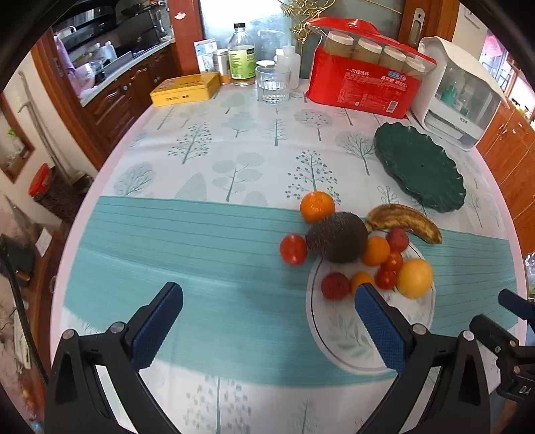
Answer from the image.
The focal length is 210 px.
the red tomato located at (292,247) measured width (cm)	3.2
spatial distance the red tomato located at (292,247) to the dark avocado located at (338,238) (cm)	5.4
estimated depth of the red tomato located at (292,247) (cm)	23.3
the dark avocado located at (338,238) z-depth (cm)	21.0
